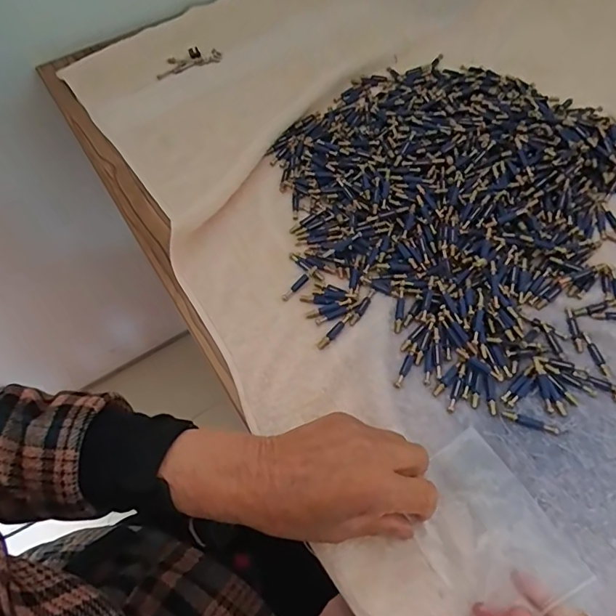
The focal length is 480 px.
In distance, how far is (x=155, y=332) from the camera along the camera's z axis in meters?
1.14

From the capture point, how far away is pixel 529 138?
0.46 meters

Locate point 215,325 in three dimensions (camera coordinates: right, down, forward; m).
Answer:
(-0.077, 0.015, 0.398)

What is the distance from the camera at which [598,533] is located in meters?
0.32

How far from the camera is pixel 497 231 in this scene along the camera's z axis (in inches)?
16.73

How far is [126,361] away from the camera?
1181 mm

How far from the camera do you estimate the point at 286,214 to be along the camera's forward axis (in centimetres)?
45.9

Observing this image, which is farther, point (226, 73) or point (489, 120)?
point (226, 73)

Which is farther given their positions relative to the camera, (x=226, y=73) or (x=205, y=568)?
(x=226, y=73)

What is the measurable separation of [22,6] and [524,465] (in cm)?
53.8

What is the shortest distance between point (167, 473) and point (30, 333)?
858mm

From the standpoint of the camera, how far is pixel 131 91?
568 mm

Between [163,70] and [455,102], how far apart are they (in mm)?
345

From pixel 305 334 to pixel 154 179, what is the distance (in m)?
0.24

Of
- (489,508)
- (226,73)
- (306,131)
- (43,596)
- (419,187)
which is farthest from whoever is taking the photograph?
(226,73)

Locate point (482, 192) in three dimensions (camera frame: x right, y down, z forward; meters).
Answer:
(0.162, -0.107, 0.442)

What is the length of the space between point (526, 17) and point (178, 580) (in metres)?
0.74

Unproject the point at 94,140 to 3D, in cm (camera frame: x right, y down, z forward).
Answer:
(-23.6, -18.5, 52.8)

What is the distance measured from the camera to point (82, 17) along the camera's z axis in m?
0.46

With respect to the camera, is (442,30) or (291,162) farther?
(442,30)

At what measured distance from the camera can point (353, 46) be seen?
559mm

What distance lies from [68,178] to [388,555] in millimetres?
641

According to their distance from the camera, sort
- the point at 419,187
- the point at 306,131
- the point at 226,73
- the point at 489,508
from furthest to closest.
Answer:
1. the point at 226,73
2. the point at 306,131
3. the point at 419,187
4. the point at 489,508
